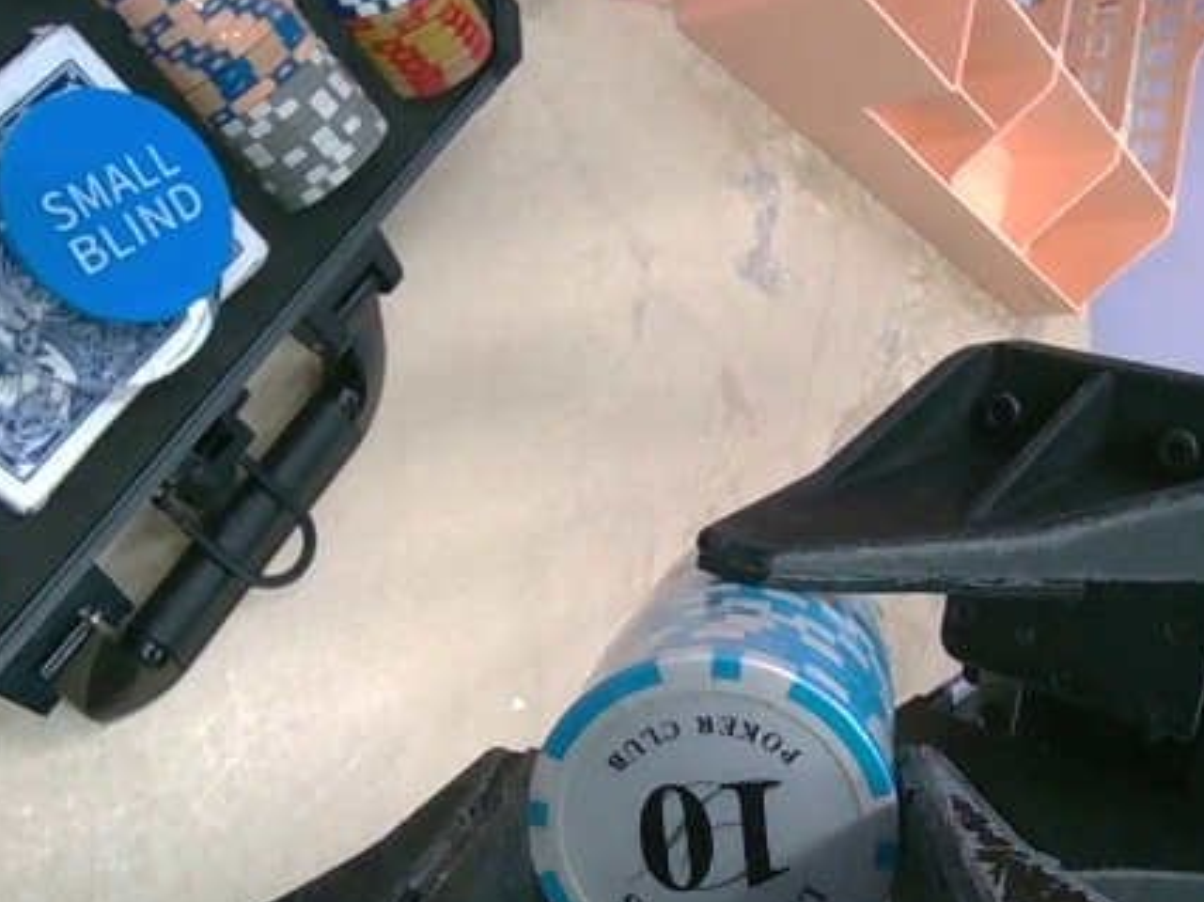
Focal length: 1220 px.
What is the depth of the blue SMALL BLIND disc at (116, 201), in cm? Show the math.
Physical span ≈ 4.9 cm
Opposite edges: (36, 281), (188, 130)
Span in pixels = √((188 − 36)² + (281 − 130)²) = 214 px
Depth = focal length × physical span ÷ span in pixels = 1220 × 4.9 ÷ 214 = 27.9 cm
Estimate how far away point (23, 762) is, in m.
0.326
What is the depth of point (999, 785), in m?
0.179
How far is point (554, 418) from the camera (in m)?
0.466
